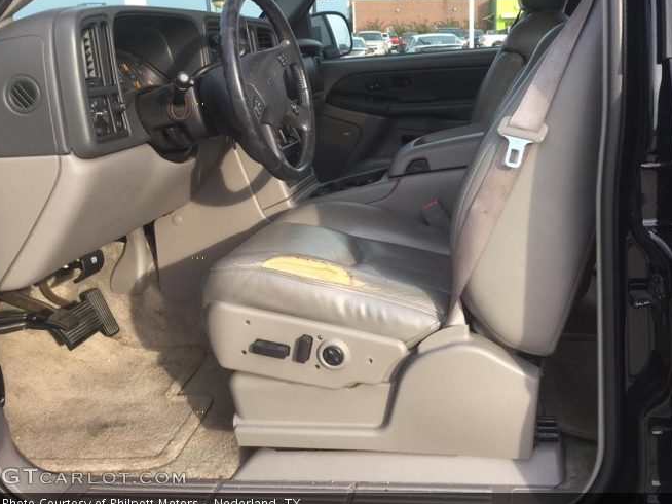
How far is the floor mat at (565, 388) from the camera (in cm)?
164.7
